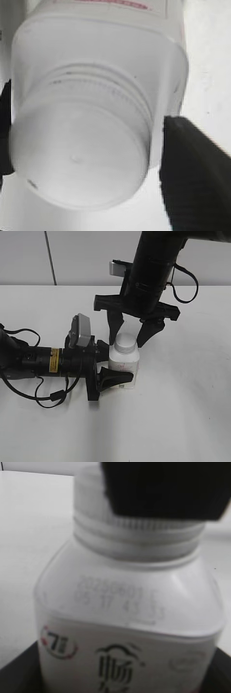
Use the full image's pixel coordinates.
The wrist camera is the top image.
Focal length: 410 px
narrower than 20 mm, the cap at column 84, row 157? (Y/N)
N
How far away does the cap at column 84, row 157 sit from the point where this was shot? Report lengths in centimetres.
Somewhere near 11.5 cm.
